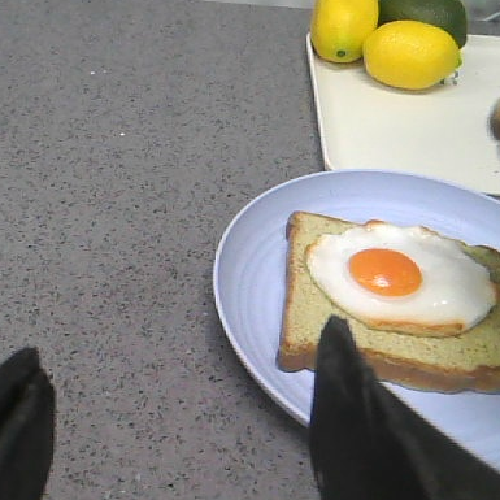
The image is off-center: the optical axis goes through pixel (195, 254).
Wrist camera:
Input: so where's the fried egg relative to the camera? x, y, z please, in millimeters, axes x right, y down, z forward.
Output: (116, 14, 354)
